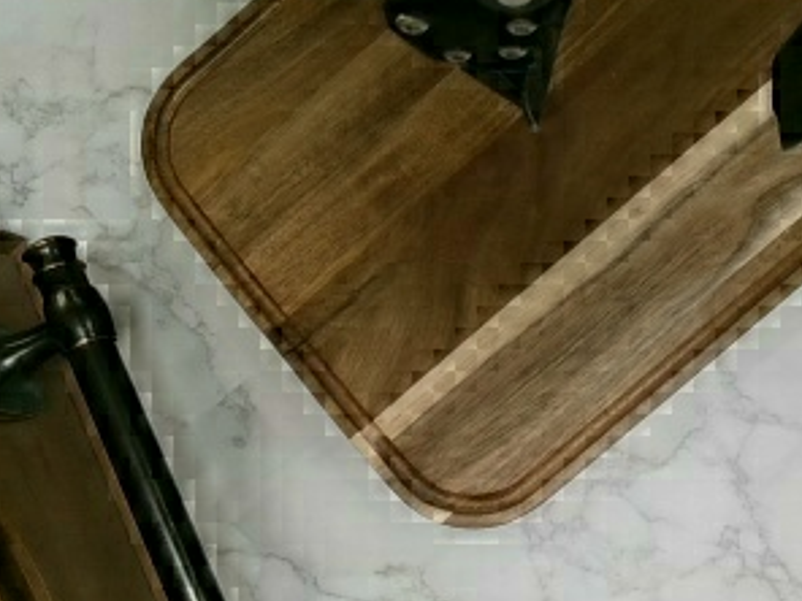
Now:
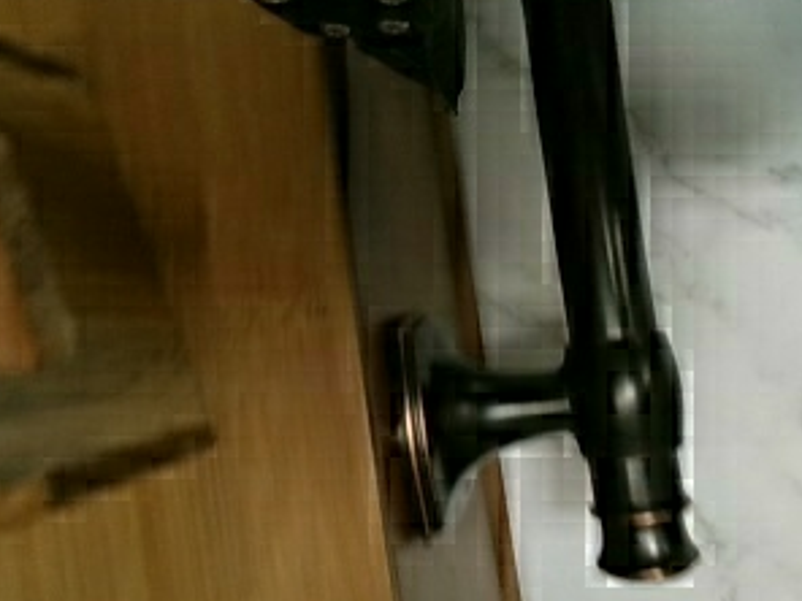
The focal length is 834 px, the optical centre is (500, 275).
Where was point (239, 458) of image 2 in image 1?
out of view
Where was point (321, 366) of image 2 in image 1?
out of view
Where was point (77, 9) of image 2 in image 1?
out of view
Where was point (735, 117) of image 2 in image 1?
[348, 545]
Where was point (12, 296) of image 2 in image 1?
out of view
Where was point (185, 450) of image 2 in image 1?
out of view
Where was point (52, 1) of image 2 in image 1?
out of view
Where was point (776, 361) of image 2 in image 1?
out of view
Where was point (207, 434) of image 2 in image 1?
out of view
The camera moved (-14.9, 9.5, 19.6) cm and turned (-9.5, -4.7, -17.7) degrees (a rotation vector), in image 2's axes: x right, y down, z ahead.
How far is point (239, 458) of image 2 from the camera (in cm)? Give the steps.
Match in image 1: out of view, so can't triangulate
Depth ~ 16.3 cm
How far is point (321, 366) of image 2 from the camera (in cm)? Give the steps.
Match in image 1: out of view, so can't triangulate
Depth ~ 16.1 cm
